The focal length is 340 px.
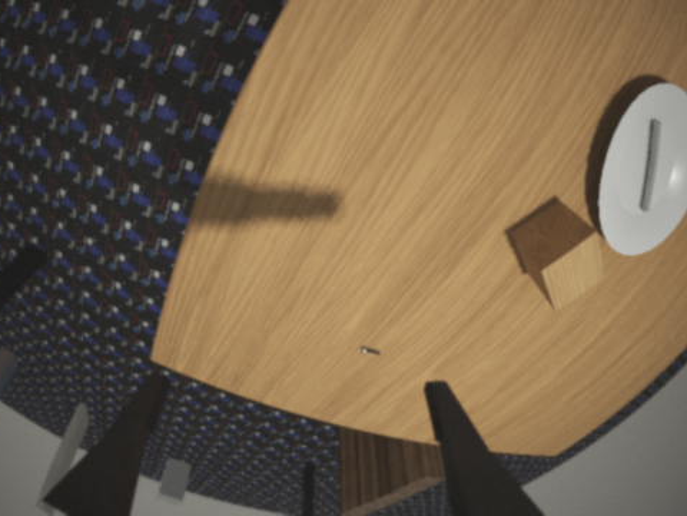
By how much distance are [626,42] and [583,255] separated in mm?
161

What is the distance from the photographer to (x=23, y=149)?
957 millimetres

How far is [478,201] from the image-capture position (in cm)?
21.3

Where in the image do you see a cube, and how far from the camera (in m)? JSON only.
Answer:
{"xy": [560, 254], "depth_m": 0.185}

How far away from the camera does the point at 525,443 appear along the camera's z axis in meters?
0.451

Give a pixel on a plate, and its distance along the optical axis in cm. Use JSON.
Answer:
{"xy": [633, 164], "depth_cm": 19.2}

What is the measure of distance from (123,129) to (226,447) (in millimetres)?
2404

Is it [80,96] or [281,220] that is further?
[80,96]

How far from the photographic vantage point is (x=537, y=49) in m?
0.156

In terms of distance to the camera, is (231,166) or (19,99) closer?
(231,166)

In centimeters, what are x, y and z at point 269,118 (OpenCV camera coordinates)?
(-4.1, -8.0, 17.9)

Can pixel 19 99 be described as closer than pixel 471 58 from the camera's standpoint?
No

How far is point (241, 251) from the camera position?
0.227m

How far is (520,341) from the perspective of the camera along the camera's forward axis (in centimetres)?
29.6

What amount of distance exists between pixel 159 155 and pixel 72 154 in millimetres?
435

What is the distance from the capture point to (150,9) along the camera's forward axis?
2.534ft

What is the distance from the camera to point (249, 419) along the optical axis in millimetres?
2027

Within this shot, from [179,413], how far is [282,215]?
239.9 cm

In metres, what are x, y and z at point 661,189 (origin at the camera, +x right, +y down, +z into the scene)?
(0.288, -0.060, 0.204)
